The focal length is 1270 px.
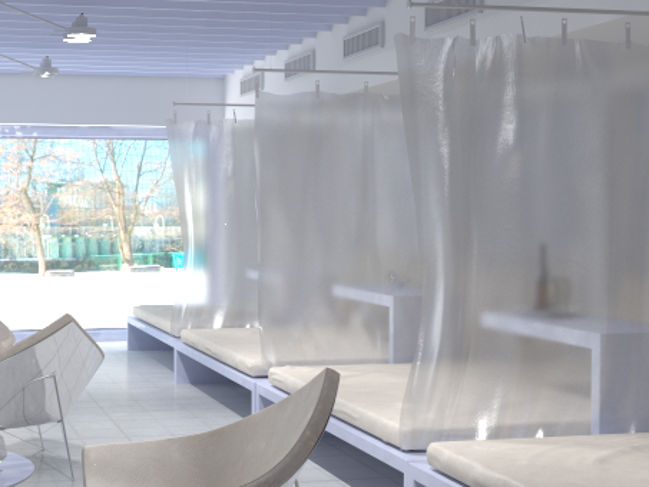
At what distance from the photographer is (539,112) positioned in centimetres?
481

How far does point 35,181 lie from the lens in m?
13.1

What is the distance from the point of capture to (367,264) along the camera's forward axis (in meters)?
7.01

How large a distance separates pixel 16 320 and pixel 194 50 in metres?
4.44

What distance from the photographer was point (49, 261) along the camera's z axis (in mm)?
13116

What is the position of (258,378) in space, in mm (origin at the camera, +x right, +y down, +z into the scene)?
(-362, 742, 6947)

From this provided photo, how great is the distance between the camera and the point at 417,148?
4.73 m

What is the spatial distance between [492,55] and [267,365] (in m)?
2.59

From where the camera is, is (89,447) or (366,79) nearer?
(89,447)

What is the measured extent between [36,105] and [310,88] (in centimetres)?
321

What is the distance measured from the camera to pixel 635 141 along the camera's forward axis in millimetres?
4969

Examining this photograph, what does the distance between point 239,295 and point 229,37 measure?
1900 mm

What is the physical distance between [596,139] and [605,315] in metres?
0.66

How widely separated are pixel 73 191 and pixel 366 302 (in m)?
6.86

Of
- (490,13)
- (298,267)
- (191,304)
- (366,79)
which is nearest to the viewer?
(490,13)

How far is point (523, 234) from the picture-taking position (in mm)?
4803

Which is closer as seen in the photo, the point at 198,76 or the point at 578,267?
the point at 578,267

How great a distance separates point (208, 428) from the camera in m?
7.06

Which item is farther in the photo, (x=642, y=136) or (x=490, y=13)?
(x=490, y=13)

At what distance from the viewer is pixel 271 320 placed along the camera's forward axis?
683cm

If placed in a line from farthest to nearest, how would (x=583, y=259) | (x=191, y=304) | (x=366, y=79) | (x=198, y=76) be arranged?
(x=198, y=76)
(x=191, y=304)
(x=366, y=79)
(x=583, y=259)

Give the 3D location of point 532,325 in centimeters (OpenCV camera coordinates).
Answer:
(77, 31, 482)

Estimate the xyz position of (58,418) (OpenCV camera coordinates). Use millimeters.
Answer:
(-1269, 837, 5957)
